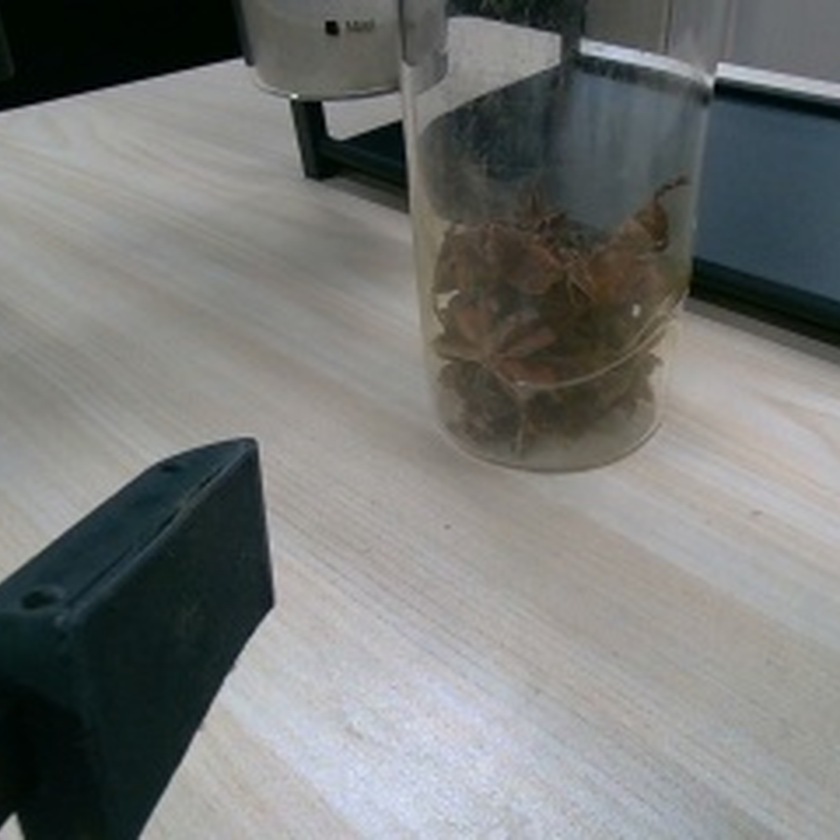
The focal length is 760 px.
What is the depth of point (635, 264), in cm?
16.3
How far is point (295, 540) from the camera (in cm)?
17.1
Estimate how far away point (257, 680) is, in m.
0.143
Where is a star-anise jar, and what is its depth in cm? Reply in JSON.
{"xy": [554, 89], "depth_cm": 14.3}
